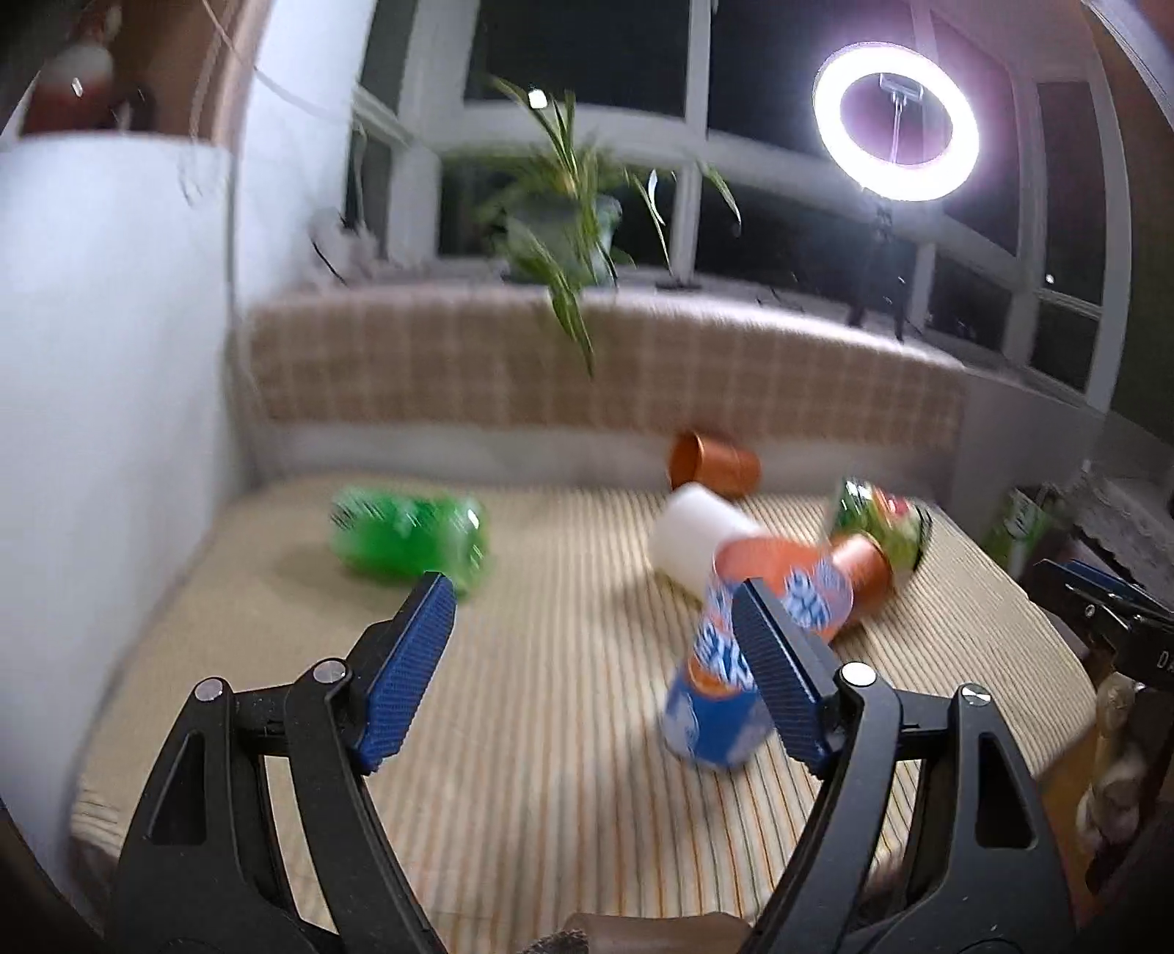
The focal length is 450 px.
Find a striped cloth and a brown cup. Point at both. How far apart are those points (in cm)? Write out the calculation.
Striped cloth: pixel (532, 800), depth: about 18.1 cm
Brown cup: pixel (719, 465), depth: about 44.6 cm
Gap across the image: about 23.3 cm
Depth gap = 44.6 - 18.1 = 26.5 cm
Distance = sqrt(gap across the image^2 + depth gap^2) = sqrt(23.3^2 + 26.5^2) = 35.3 cm
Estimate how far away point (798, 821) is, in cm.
16.5
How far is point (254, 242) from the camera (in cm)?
37.4
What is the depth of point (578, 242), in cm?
37.2
